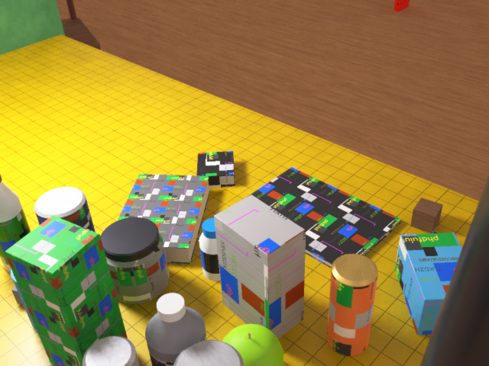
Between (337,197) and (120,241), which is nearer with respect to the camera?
(120,241)

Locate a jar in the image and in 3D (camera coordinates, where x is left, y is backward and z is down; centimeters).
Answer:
[135,259], at (14.5, -72.1, 10.2)

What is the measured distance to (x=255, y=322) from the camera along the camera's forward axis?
0.71 m

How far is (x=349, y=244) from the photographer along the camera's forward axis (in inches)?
32.97

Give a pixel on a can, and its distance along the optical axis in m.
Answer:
(351, 303), 0.623 m

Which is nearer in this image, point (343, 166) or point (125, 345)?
point (125, 345)

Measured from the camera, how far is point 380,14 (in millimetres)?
3685

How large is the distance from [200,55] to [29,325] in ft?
8.78

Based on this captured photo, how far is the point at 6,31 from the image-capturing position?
1.55 meters

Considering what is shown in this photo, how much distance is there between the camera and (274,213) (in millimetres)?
667

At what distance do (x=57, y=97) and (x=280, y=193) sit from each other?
0.67 m

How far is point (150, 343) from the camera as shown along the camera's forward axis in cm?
59.2

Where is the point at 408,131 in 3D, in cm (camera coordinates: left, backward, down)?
(-73.5, -243.0, -23.1)

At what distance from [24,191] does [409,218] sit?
692 millimetres

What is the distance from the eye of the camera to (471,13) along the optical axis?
361.8 centimetres

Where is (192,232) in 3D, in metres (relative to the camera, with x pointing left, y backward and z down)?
(0.081, -0.840, 0.078)

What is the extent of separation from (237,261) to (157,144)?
0.51 meters

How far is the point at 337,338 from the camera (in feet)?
2.19

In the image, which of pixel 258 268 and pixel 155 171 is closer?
pixel 258 268
